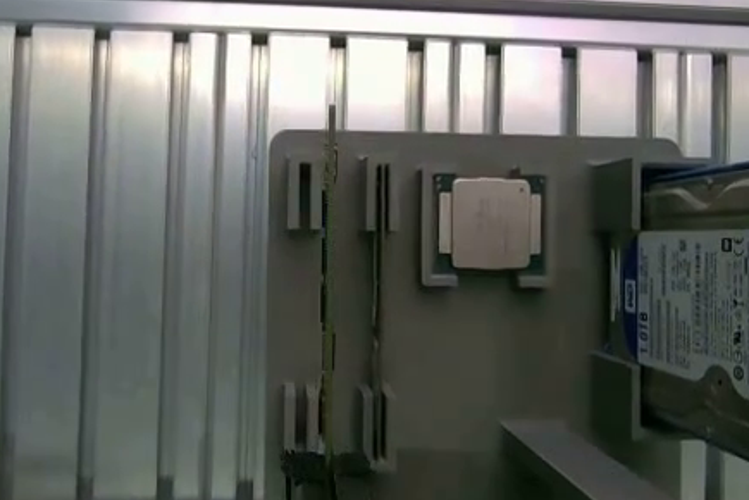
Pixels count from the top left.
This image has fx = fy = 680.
Let me know whether the square silver processor at (491, 207) exceeds 0.7 inches in width.
Yes
how far away is the square silver processor at (491, 207) from the camera in this shot
(in inches) No need to be exact. Digits only.
13
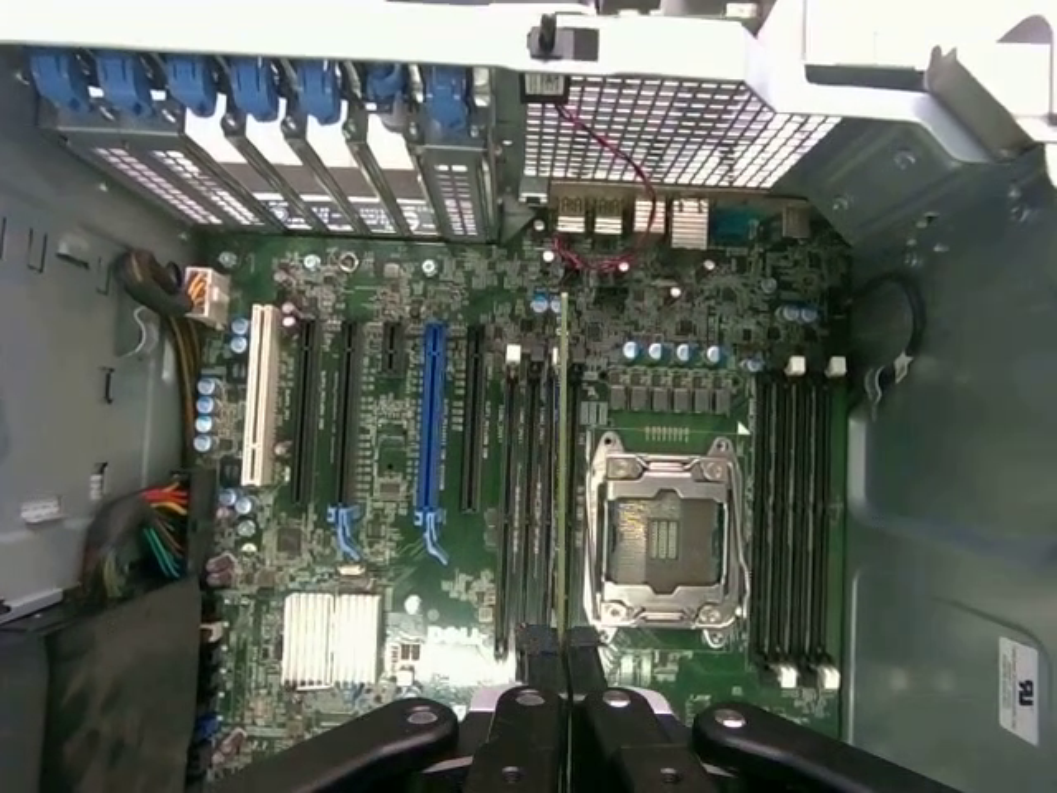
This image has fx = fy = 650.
Let me know whether the CPU socket exceeds 5 inches in width.
No
how far away is the CPU socket from the camera in this shot
(in inches) No need to be exact. Digits only.
12
